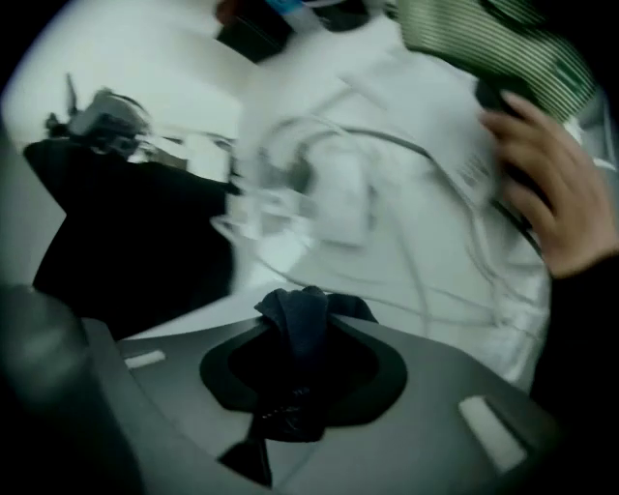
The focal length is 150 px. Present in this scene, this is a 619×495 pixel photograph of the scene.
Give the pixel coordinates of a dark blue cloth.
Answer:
(304, 325)

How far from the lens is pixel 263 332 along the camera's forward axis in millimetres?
73
